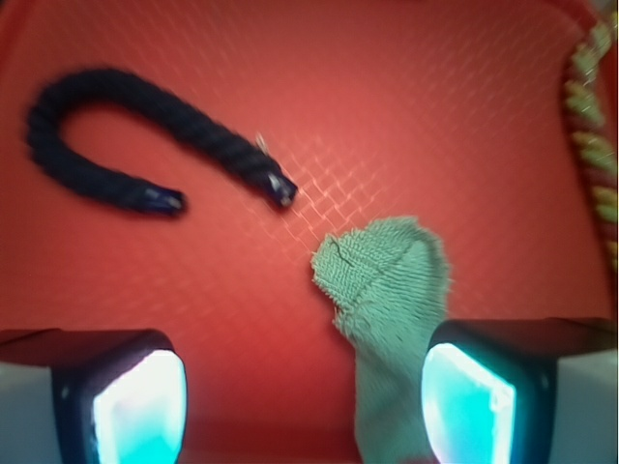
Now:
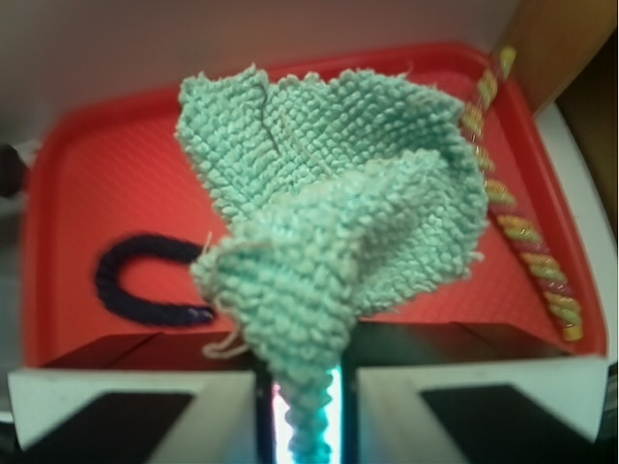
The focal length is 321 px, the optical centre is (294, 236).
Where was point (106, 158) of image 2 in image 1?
out of view
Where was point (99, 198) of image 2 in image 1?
[69, 14]
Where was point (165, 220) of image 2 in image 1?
[149, 62]
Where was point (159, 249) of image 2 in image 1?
[127, 95]
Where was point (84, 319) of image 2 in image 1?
[1, 168]
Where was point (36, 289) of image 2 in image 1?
out of view
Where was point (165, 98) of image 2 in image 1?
out of view
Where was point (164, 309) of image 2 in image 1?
[112, 179]
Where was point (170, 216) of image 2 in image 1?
[157, 57]
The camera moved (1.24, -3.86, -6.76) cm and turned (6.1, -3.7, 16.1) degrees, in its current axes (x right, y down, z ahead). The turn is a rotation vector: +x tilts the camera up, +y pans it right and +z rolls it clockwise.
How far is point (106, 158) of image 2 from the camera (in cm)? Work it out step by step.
In image 1: out of view, so can't triangulate
Depth by eye ≈ 25.7 cm
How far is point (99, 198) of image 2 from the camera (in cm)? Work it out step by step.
In image 1: (69, 14)
Lens distortion: too large to triangulate
Depth by eye ≈ 24.9 cm
